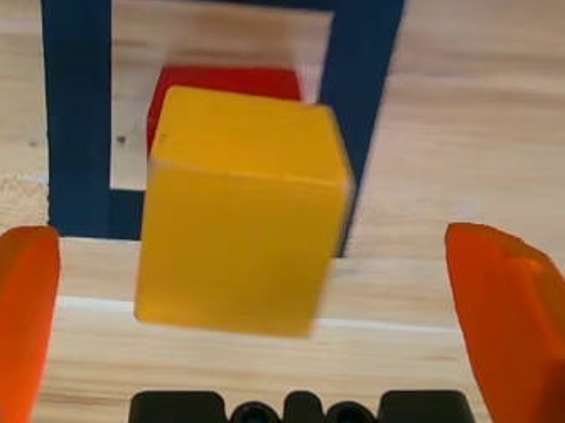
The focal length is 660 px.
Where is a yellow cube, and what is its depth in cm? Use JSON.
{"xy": [240, 208], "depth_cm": 12.6}
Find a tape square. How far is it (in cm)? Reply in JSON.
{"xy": [75, 78], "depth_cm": 19.7}
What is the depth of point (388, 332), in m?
0.248
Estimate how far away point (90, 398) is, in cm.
26.8
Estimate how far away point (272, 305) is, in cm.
13.7
